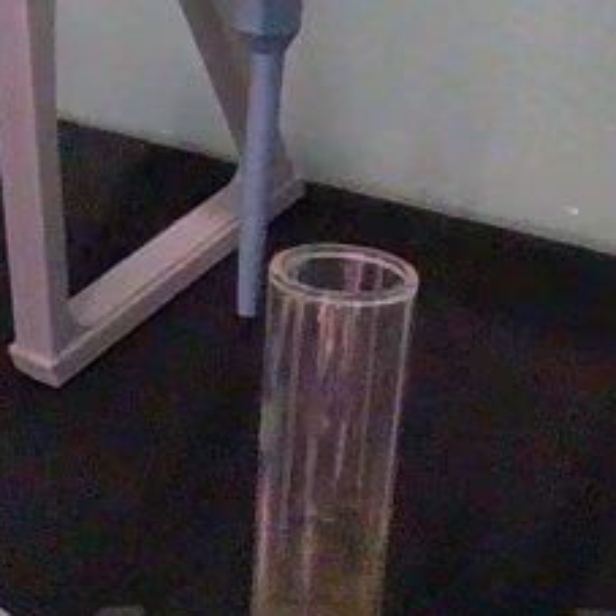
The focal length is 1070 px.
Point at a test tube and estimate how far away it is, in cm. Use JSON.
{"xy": [337, 297], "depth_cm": 12.5}
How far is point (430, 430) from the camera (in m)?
0.373
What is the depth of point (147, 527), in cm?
35.0
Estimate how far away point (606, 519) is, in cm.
33.0
